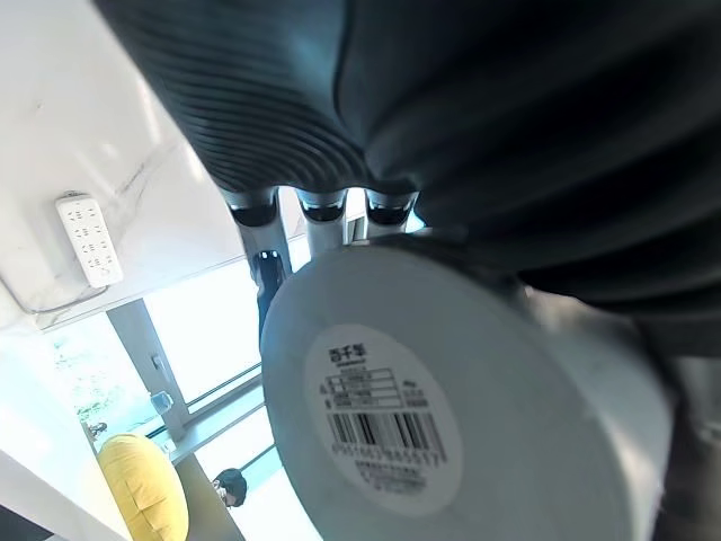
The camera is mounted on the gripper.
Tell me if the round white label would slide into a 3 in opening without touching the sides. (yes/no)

yes

